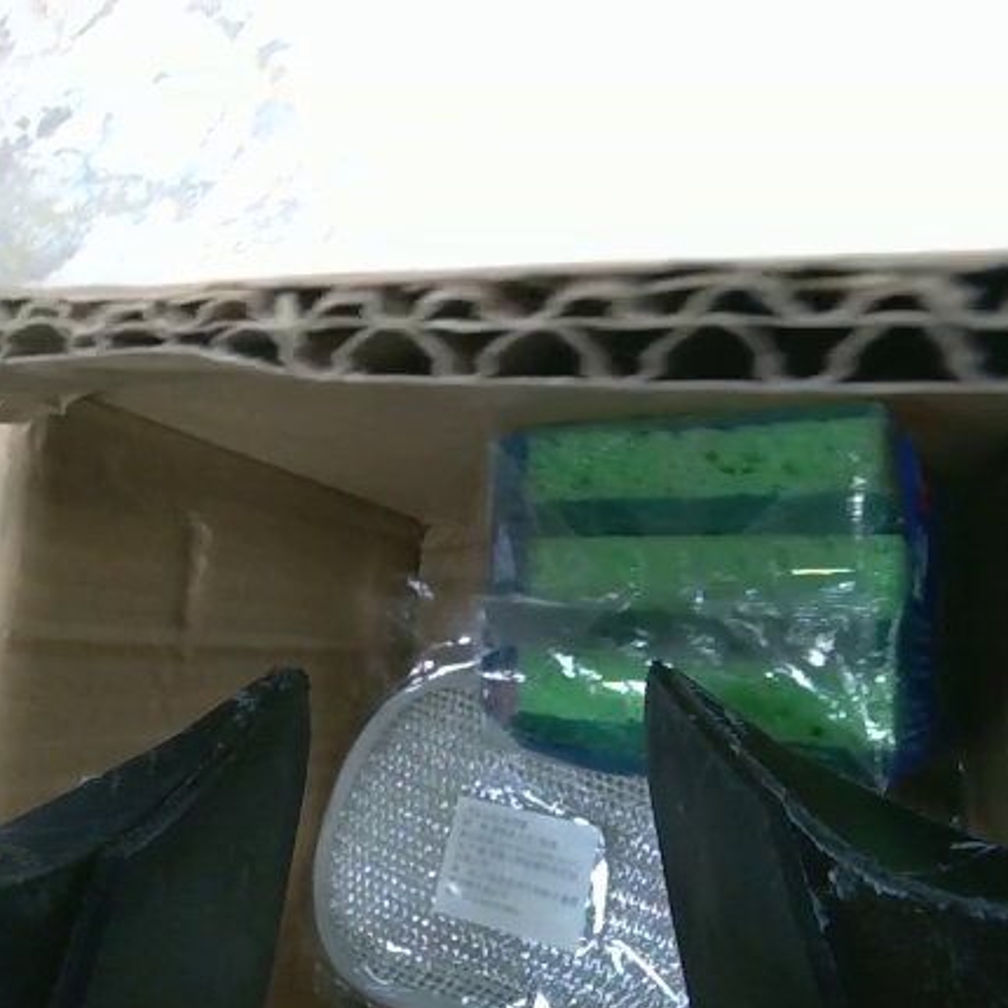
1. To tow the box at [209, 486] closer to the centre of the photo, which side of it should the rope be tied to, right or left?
right
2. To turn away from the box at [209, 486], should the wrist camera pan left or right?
right
